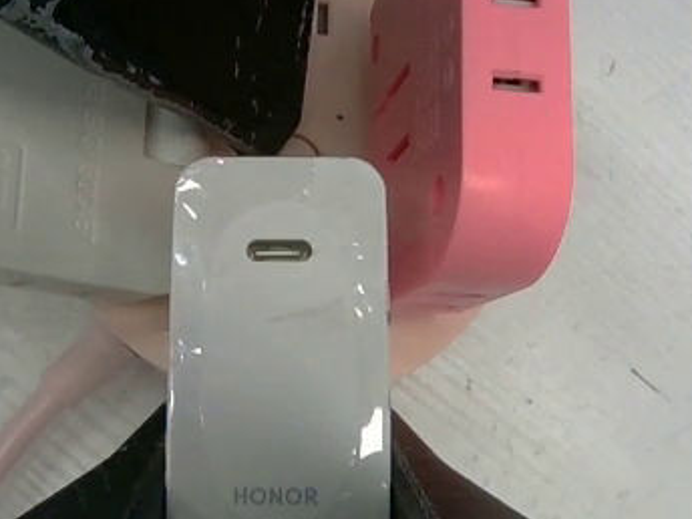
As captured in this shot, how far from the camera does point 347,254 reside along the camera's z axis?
0.11 meters

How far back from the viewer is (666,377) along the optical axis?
0.21 meters

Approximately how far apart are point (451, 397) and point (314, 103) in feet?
0.27

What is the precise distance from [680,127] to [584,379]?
7.2 centimetres

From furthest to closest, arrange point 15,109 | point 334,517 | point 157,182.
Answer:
1. point 157,182
2. point 15,109
3. point 334,517

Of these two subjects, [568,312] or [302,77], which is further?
[568,312]

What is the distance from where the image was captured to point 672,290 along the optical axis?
8.40 inches

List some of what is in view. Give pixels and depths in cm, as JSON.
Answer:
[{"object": "white HONOR charger", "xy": [276, 373], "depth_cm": 10.3}, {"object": "pink branch", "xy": [473, 89], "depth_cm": 11.1}]

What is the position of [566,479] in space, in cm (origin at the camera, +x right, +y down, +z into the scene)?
(5.6, 5.6, 20.3)

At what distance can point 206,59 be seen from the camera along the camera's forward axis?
0.13 meters

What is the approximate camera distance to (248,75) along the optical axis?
14.6 centimetres

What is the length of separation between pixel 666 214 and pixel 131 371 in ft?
0.47

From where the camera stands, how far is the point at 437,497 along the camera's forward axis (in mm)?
94

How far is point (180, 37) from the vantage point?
0.415 ft

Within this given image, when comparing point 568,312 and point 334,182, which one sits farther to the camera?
point 568,312

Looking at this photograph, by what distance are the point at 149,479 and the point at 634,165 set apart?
163 millimetres

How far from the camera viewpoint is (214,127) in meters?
0.15

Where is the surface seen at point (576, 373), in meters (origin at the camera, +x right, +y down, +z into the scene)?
(0.059, 0.029, 0.206)
